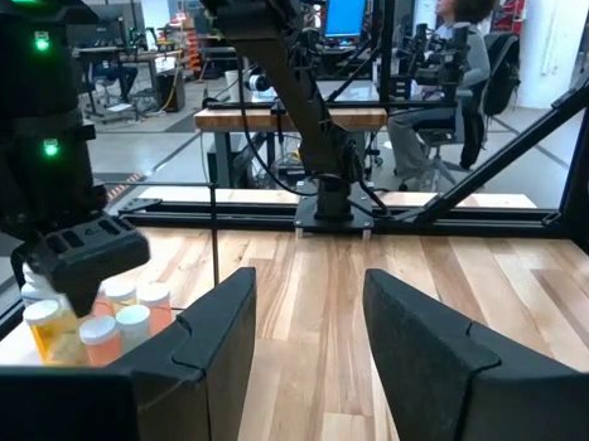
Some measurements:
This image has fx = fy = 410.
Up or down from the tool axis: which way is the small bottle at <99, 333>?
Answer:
down
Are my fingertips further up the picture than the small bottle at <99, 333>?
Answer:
yes
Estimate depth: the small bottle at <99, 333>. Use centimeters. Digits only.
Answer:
31.3
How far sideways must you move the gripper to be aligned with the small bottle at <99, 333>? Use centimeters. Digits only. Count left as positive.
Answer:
+15.0
